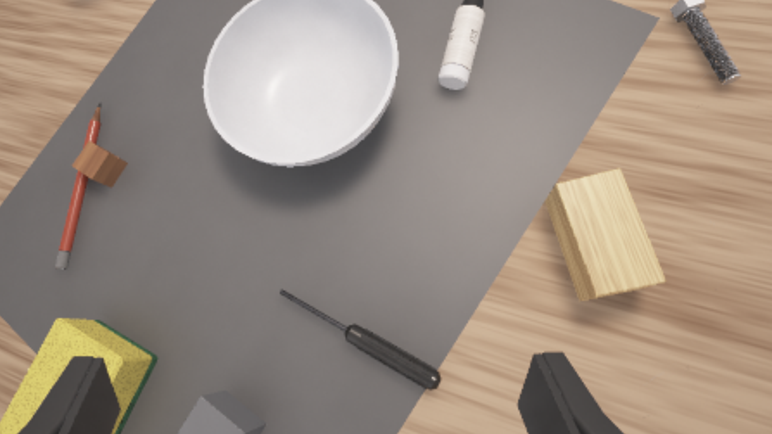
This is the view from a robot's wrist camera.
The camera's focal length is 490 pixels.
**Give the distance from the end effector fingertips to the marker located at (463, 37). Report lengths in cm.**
25.9cm

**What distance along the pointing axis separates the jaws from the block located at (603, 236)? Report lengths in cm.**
11.9cm

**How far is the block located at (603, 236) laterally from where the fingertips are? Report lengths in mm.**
142mm to the right

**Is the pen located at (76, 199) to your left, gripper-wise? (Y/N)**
Y

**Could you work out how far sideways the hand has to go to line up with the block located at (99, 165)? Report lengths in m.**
0.159m to the left

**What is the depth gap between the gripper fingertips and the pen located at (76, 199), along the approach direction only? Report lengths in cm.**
23.7cm

